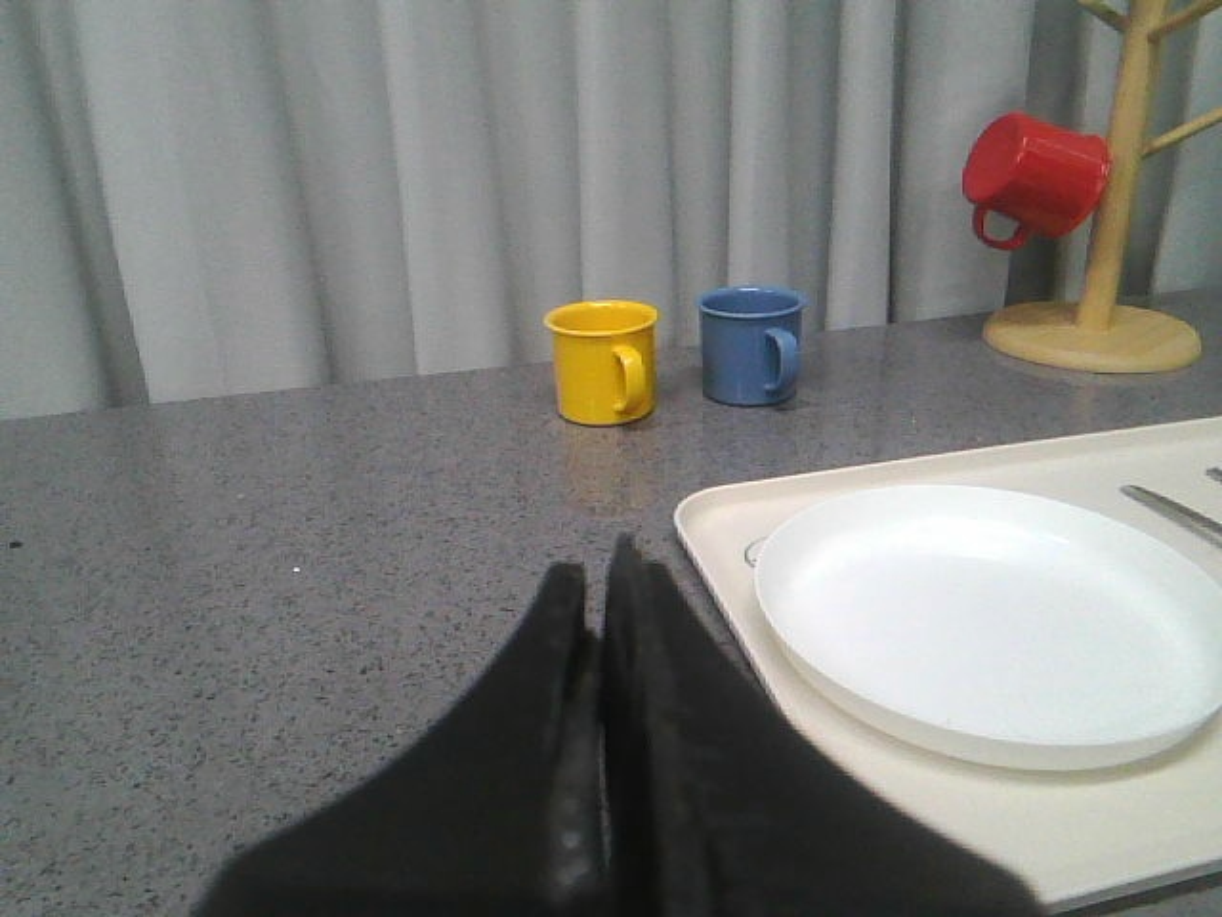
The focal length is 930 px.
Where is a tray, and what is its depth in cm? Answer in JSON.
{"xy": [1089, 835], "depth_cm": 29.7}
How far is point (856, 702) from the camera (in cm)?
34.1
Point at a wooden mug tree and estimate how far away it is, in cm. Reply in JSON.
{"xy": [1096, 335], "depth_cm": 72.7}
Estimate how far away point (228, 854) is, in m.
0.308
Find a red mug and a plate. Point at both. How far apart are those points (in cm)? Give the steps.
Red mug: at (1033, 170), depth ≈ 65.9 cm
Plate: at (1007, 629), depth ≈ 39.7 cm
Difference in the image plane ≈ 29.1 cm
Depth difference = 65.9 − 39.7 = 26.2 cm
Distance = √(difference in the image plane² + depth difference²) = √(29.1² + 26.2²) = 39.2 cm
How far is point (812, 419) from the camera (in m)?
0.630
